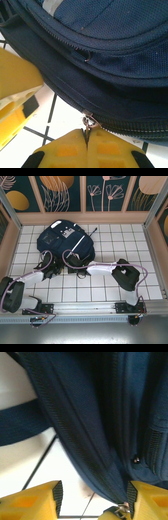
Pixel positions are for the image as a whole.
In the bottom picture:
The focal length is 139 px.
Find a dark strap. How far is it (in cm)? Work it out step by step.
Location: (5, 431)
Opposite edges: (7, 408), (16, 442)
Apparent span = sqrt((16 - 7)**2 + (442 - 408)**2) = 35 px
Physical span ~ 2.2 cm
Depth = focal length * physical span / apparent span = 139 * 2.2 / 35 = 8.7 cm
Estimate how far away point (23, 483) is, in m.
0.107
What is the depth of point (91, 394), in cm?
8.2
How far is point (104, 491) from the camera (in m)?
0.120
